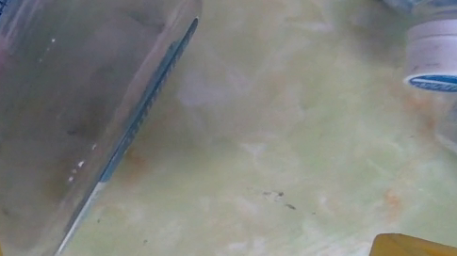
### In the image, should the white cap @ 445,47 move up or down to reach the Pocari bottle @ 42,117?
down

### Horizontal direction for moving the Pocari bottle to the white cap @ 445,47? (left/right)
right

